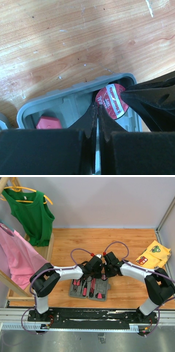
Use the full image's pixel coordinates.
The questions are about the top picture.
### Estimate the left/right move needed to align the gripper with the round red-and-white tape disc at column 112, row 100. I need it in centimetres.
Maybe 1.6 centimetres to the right.

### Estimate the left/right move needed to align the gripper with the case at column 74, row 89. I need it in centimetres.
Maybe 2.2 centimetres to the left.

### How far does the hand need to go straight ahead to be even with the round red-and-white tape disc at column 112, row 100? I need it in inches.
0.3 inches ahead.

